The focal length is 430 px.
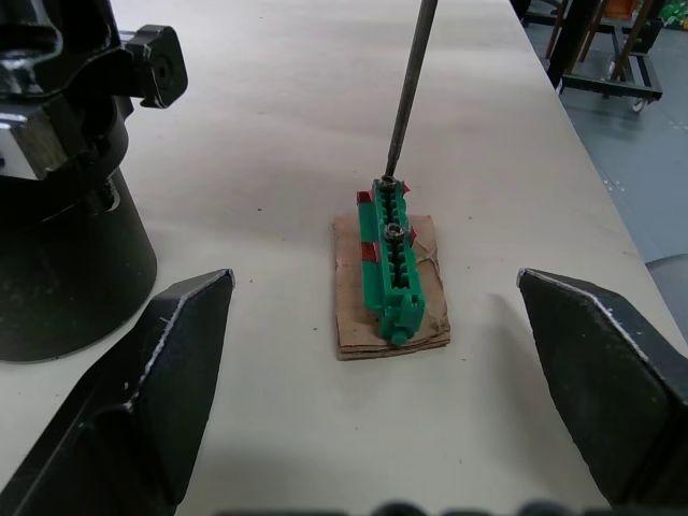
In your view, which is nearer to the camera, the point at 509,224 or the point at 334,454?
the point at 334,454

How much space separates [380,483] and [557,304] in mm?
49

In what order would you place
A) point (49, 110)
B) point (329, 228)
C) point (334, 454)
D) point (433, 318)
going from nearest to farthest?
point (49, 110), point (334, 454), point (433, 318), point (329, 228)

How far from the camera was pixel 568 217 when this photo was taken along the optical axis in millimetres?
137

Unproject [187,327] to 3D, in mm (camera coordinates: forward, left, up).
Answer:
(73, 27, -13)

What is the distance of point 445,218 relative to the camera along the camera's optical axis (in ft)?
0.440

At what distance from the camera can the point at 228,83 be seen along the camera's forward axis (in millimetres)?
204

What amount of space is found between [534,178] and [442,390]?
0.312 feet

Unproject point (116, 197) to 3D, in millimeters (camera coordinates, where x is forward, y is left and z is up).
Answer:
(90, 48, 12)

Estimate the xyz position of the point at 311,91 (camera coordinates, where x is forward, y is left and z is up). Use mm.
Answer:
(199, 15, 75)

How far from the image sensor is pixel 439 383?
0.093 metres

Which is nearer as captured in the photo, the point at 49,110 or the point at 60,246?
the point at 49,110

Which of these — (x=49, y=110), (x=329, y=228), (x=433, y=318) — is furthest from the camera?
(x=329, y=228)

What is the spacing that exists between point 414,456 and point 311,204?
82mm

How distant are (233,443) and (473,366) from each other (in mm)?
54

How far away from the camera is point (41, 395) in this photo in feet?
0.295

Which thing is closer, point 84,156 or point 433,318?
point 84,156

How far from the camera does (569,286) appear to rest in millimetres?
82

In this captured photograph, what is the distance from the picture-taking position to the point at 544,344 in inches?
3.58

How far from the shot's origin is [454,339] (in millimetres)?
102

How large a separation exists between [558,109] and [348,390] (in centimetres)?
17.1

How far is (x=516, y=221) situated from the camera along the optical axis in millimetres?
135
